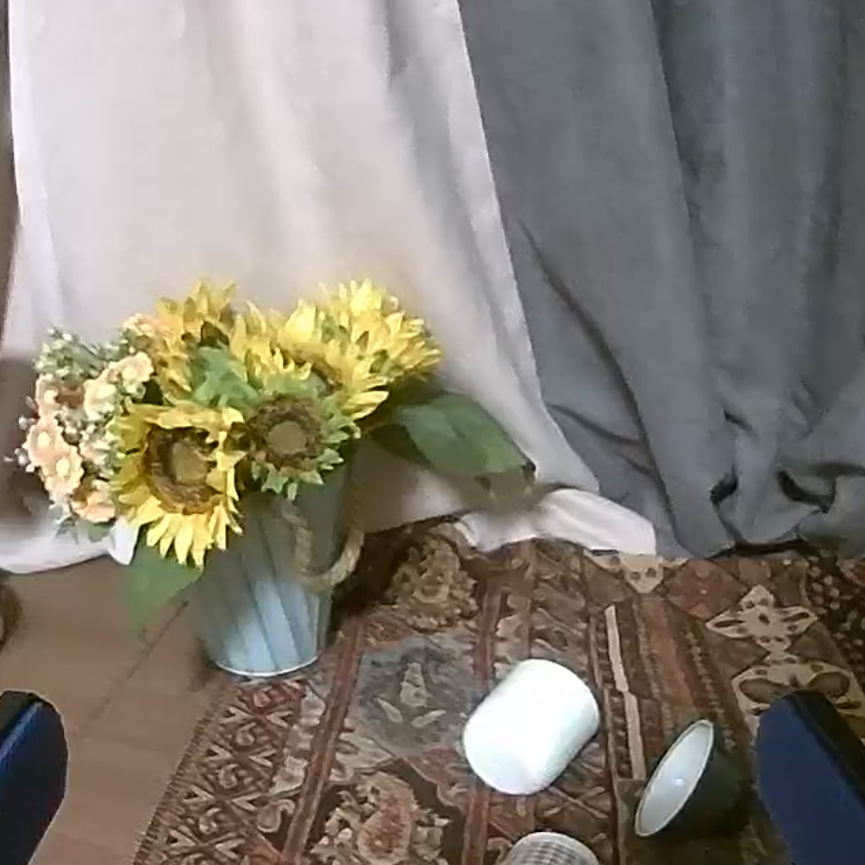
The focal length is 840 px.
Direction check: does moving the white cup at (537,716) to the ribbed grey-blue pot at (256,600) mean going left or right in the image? left
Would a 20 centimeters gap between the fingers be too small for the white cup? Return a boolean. false
